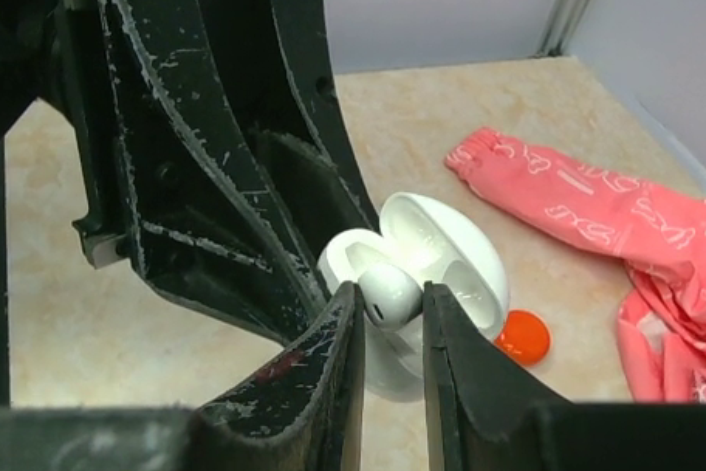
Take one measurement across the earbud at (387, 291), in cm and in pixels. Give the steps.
Physical size: about 1.6 cm
Opposite edges: (371, 267), (407, 321)
Size in pixels = sqrt((407 - 371)^2 + (321 - 267)^2) = 65 px
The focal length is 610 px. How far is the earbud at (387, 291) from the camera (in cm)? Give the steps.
Distance from the camera = focal length * physical size / size in pixels = 610 * 1.6 / 65 = 15.0 cm
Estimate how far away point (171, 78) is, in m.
0.156
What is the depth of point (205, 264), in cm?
18.4
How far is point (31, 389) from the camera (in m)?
0.406
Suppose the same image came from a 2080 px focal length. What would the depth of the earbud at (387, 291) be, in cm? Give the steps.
Distance from the camera = focal length * physical size / size in pixels = 2080 * 1.6 / 65 = 51.2 cm
